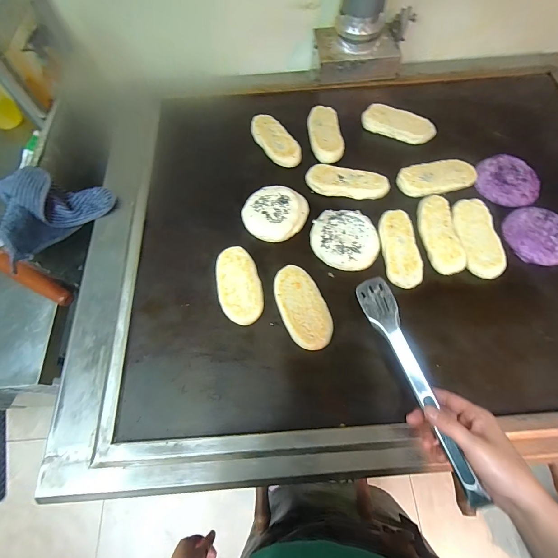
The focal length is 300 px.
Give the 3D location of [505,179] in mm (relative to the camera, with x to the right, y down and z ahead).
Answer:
(440, -194, 590)

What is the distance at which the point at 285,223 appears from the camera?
563 mm

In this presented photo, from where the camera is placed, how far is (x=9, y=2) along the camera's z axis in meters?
0.574

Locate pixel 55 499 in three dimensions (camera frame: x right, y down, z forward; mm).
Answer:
(-310, 307, 423)

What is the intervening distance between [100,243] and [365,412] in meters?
0.549

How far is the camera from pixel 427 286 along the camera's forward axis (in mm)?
522

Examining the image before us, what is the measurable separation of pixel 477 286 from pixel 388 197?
0.231m

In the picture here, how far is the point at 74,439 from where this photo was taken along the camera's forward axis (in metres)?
0.446

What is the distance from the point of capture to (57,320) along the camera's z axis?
0.606 metres

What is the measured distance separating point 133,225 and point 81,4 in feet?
1.845

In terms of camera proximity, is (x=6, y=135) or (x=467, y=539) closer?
(x=6, y=135)

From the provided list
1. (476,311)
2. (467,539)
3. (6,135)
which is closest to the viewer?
(476,311)

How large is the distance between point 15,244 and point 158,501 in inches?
43.81

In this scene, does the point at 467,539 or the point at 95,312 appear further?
the point at 467,539

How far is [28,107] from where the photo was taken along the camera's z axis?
0.596 m

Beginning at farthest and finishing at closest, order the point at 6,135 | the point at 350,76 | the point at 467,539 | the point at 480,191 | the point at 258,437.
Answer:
1. the point at 467,539
2. the point at 6,135
3. the point at 350,76
4. the point at 480,191
5. the point at 258,437

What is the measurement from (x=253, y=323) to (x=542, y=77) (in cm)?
92.6

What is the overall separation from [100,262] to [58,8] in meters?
0.624

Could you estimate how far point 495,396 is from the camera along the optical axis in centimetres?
45.2

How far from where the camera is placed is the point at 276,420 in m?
0.448

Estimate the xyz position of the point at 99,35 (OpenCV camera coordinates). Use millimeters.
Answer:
(-438, -594, 743)

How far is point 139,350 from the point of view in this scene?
49.4 cm
